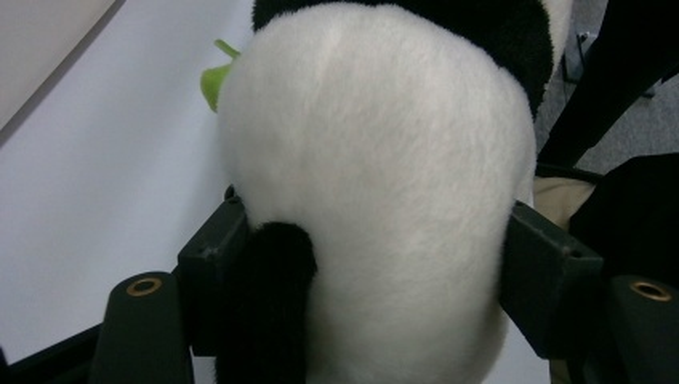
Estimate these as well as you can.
Q1. depth check: the point at (439, 316) vs the point at (164, 133), which is farther
A1. the point at (164, 133)

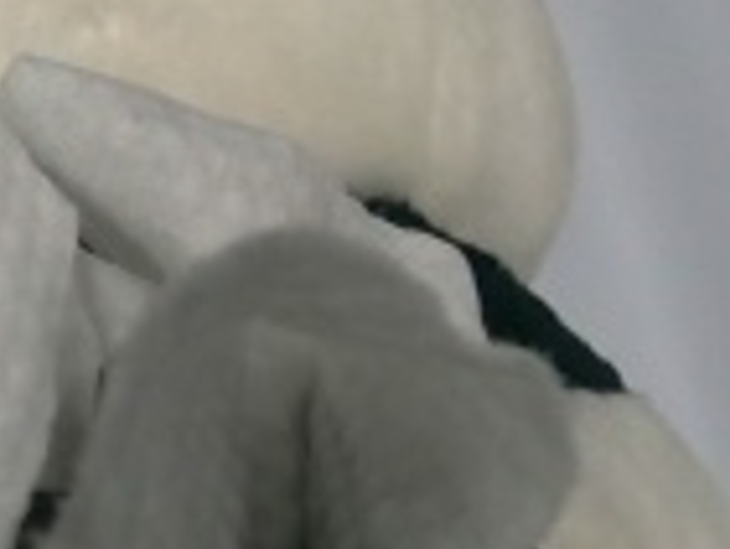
Q2. depth check: the white wipe at (183, 479) vs the point at (463, 194), which is farther
A2. the point at (463, 194)

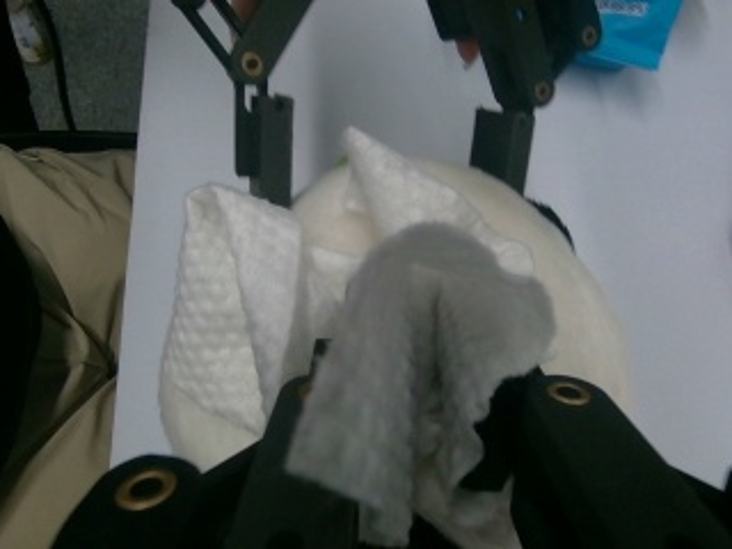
Q3. depth check: the point at (92, 438) vs the white wet wipe at (417, 344), which is farther
A3. the point at (92, 438)

